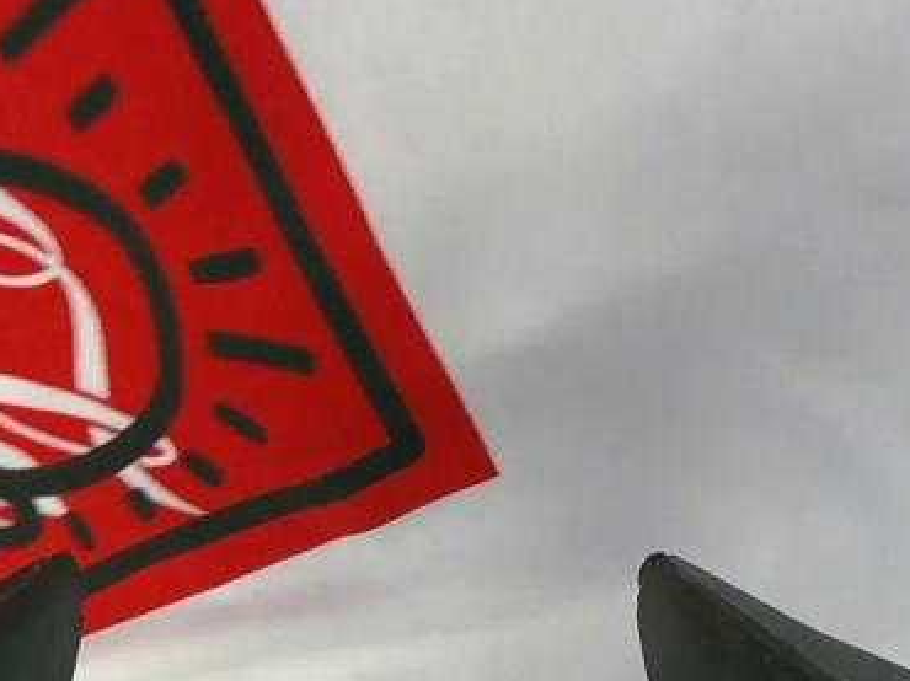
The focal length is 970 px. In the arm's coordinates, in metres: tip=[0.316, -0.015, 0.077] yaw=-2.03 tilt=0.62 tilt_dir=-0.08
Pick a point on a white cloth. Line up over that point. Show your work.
White cloth: at (743, 153)
Where the gripper would land: (442, 455)
Error right in the picture ≈ 0.056 m
Error up in the picture ≈ 0.063 m
Picture right, in the arm's axes = (cos(yaw), sin(yaw)) = (cos(-2.03), sin(-2.03)) = (-0.443, -0.896)
Picture up, in the arm's axes = (-sin(yaw), cos(yaw)) = (0.896, -0.443)
Move = error right × picture right + error up × picture up = 0.056 × (-0.443, -0.896) + 0.063 × (0.896, -0.443) = (0.032, -0.078) m
Target = tip + move = (0.316, -0.015) + (0.032, -0.078) = (0.348, -0.093) m
Length of the move = √(0.032² + (-0.078)²) = 0.084 m
Lined up already (within 0.02 m)? 0.084 ≥ 0.02, so no
